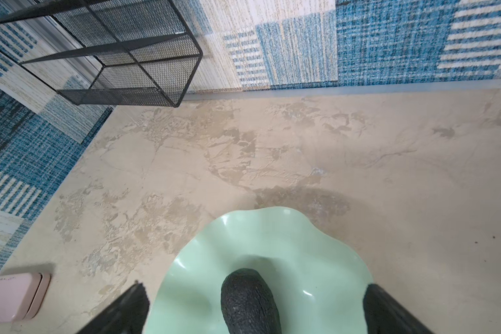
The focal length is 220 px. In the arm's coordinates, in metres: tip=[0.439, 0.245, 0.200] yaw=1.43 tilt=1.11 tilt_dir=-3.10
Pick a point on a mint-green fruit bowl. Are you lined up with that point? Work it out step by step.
Mint-green fruit bowl: at (316, 275)
Where the gripper would land if lowered vertically: (310, 323)
Gap right in the picture: about 0.015 m
Gap up in the picture: about 0.037 m
Picture right, in the arm's axes = (cos(yaw), sin(yaw)) = (cos(1.43), sin(1.43)) = (0.140, 0.990)
Picture up, in the arm's axes = (-sin(yaw), cos(yaw)) = (-0.990, 0.140)
Move = gap right * picture right + gap up * picture up = 0.015 * (0.140, 0.990) + 0.037 * (-0.990, 0.140) = (-0.035, 0.020) m
Goal = tip + move = (0.439, 0.245) + (-0.035, 0.020) = (0.404, 0.265) m
Distance to move = sqrt((-0.035)^2 + 0.020^2) = 0.040 m
Lined up (within 0.02 m)? 0.040 >= 0.02, so no
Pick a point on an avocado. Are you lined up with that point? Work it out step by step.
Avocado: at (249, 305)
Where the gripper would land if lowered vertically: (310, 323)
Gap right in the picture: about -0.050 m
Gap up in the picture: about 0.012 m
Picture right, in the arm's axes = (cos(yaw), sin(yaw)) = (cos(1.43), sin(1.43)) = (0.140, 0.990)
Picture up, in the arm's axes = (-sin(yaw), cos(yaw)) = (-0.990, 0.140)
Move = gap right * picture right + gap up * picture up = -0.050 * (0.140, 0.990) + 0.012 * (-0.990, 0.140) = (-0.019, -0.048) m
Goal = tip + move = (0.439, 0.245) + (-0.019, -0.048) = (0.420, 0.197) m
Distance to move = sqrt((-0.019)^2 + (-0.048)^2) = 0.052 m
Lined up (within 0.02 m)? 0.052 >= 0.02, so no
